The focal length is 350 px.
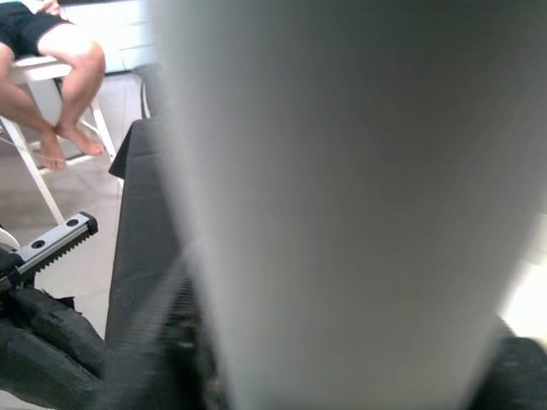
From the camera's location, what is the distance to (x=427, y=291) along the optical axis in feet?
0.177

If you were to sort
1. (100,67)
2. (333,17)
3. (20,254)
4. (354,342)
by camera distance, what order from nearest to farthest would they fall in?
1. (333,17)
2. (354,342)
3. (20,254)
4. (100,67)

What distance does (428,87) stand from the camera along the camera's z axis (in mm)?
41

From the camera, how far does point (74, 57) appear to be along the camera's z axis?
106.5 centimetres

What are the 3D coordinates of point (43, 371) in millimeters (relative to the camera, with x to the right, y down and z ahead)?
(-88, 65, 133)

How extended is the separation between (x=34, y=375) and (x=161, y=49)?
0.144 m

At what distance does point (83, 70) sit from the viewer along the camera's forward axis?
108.5 cm

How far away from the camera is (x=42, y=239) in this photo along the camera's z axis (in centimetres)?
18.0

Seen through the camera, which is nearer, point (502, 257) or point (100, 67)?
point (502, 257)

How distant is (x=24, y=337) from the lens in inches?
5.61

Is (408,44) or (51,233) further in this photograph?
(51,233)

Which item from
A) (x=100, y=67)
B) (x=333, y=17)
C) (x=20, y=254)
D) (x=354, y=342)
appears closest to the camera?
(x=333, y=17)

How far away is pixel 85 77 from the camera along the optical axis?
1.099m

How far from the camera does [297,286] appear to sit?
5.6 cm

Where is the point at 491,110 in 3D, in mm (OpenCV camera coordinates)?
(26, -11, 41)

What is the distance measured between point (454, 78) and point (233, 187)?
3.2 cm

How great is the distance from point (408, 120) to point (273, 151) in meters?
0.018

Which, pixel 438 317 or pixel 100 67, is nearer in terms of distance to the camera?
pixel 438 317

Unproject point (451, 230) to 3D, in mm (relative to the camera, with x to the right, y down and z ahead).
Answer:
(25, 4, 49)

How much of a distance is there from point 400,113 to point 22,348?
6.49 inches

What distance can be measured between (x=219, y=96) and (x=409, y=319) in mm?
46

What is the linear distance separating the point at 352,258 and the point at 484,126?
2.5 centimetres

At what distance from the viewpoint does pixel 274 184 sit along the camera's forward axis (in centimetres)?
4.9
